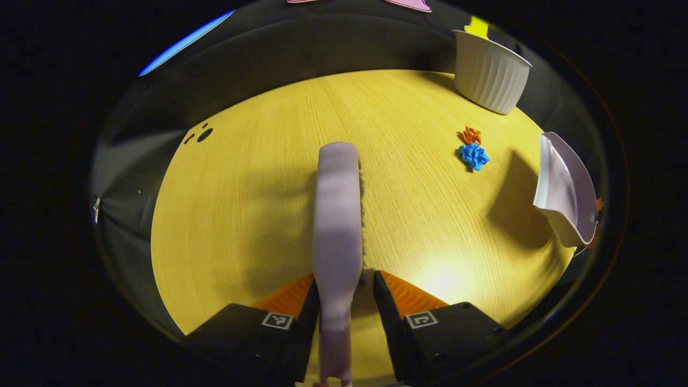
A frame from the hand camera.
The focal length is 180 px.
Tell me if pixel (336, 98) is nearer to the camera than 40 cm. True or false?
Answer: True
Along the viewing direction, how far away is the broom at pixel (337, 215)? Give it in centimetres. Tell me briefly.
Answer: Roughly 11.6 cm.
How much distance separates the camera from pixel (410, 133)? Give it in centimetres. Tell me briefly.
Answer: Depth: 21.2 cm.
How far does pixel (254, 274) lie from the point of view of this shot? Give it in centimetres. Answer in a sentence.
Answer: The depth is 14.4 cm.
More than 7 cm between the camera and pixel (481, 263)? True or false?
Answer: True
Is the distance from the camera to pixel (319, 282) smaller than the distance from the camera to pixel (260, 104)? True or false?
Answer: True
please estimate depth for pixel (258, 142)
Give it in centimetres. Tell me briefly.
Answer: Somewhere near 22.4 cm.
